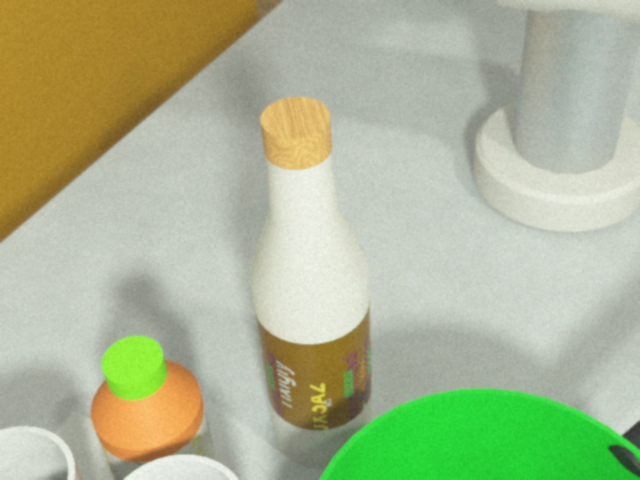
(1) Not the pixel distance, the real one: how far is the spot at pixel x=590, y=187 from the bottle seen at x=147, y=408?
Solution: 359 millimetres
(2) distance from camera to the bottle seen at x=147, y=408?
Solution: 440 millimetres
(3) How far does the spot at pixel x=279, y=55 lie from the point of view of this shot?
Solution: 844 millimetres
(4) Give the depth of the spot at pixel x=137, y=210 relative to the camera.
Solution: 696 millimetres
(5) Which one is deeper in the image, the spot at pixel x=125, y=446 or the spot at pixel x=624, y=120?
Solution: The spot at pixel x=624, y=120
